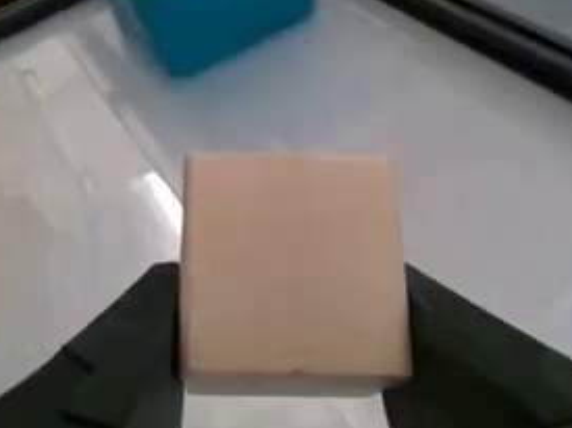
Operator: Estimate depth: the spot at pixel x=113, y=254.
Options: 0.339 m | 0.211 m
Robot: 0.339 m
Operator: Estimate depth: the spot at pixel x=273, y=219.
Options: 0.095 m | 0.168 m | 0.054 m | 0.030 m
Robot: 0.095 m
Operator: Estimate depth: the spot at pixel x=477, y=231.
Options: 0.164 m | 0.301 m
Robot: 0.301 m
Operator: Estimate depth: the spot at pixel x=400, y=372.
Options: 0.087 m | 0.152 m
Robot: 0.087 m
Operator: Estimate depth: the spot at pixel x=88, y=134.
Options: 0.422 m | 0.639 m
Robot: 0.422 m
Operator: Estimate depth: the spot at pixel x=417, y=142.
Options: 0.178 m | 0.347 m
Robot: 0.347 m
